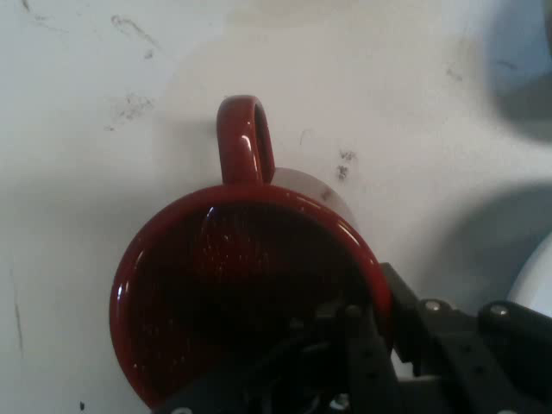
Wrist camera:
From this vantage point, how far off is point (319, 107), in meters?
0.257 meters

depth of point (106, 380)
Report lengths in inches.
10.8 inches

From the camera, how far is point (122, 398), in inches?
10.8 inches

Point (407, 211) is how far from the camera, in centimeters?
25.7 centimeters

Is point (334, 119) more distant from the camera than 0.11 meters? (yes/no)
yes

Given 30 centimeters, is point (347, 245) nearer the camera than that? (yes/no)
yes

